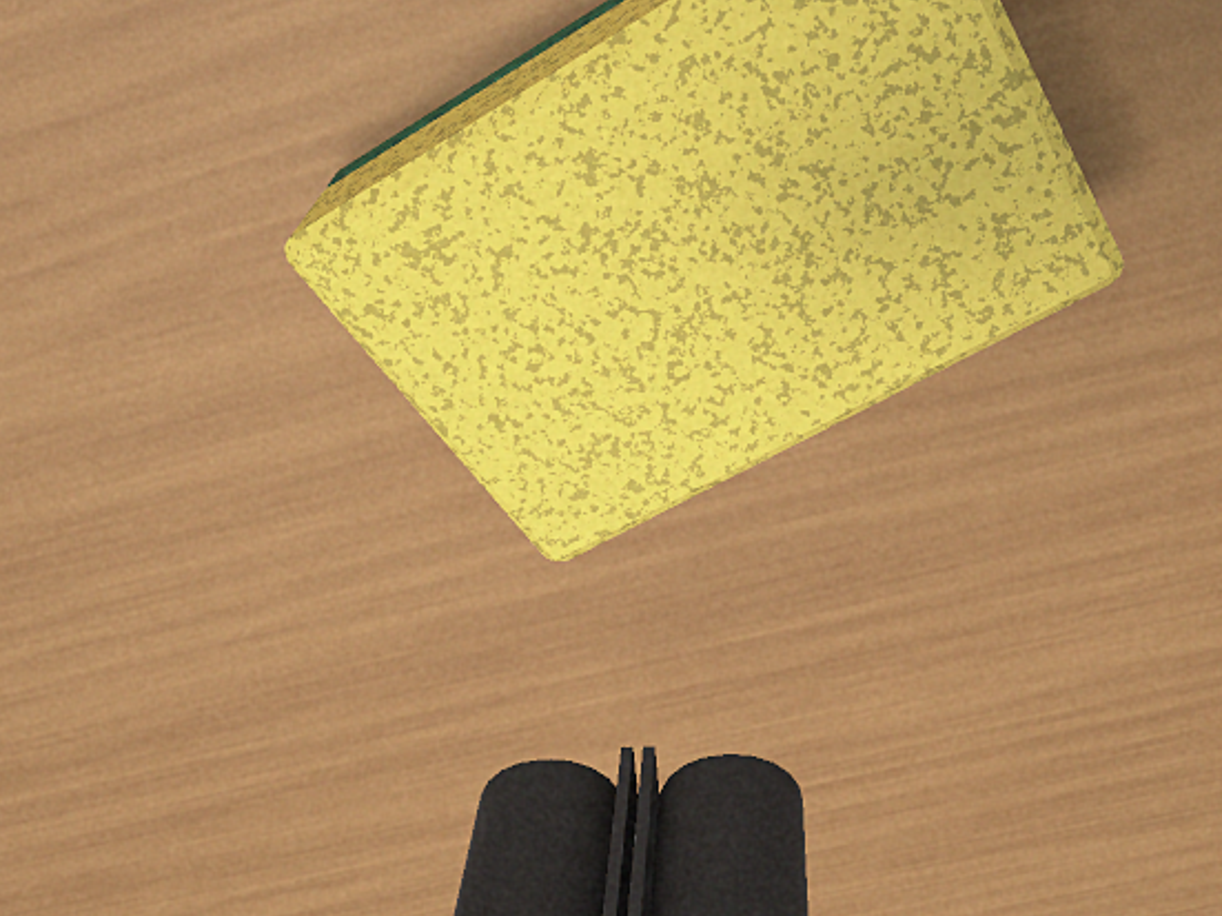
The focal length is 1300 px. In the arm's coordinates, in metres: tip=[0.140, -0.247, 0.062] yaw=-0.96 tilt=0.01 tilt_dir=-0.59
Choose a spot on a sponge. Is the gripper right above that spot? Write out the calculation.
Sponge: pixel (715, 211)
Spot straight below the gripper: (679, 332)
Gap right in the image ≈ 0.005 m
Gap up in the image ≈ 0.016 m
Image right, in the arm's axes = (cos(yaw), sin(yaw)) = (cos(-0.96), sin(-0.96)) = (0.574, -0.819)
Image up, in the arm's axes = (-sin(yaw), cos(yaw)) = (0.819, 0.574)
Move = gap right * image right + gap up * image up = 0.005 * (0.574, -0.819) + 0.016 * (0.819, 0.574) = (0.016, 0.005) m
New position = tip + move = (0.140, -0.247) + (0.016, 0.005) = (0.156, -0.242) m
Length of the move = sqrt(0.016^2 + 0.005^2) = 0.017 m
Lined up (within 0.02 m)? 0.017 < 0.02, so yes
